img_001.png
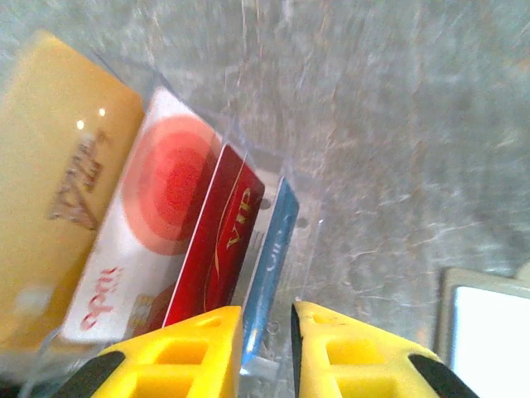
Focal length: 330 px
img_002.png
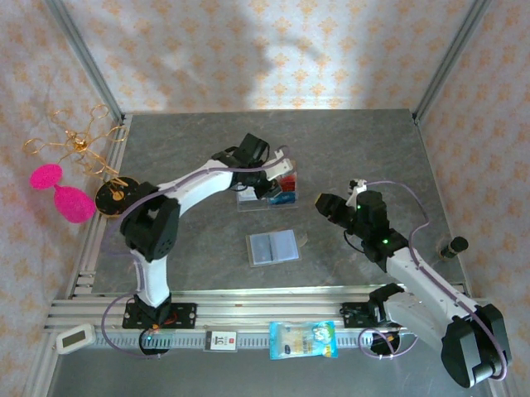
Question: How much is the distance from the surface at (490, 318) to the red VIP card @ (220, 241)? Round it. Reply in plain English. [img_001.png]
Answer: Around 16 cm, point to point.

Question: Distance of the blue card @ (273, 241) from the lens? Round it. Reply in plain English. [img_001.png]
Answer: Around 15 cm.

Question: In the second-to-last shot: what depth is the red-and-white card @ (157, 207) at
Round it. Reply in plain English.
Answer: I'd say 11 cm.

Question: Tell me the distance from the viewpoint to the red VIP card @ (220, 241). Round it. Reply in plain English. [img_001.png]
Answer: Somewhere near 14 cm.

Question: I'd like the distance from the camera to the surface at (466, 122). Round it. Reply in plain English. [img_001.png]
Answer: It's 21 cm away.

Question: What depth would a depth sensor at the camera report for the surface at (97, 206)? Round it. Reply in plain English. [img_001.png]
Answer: Approximately 10 cm.

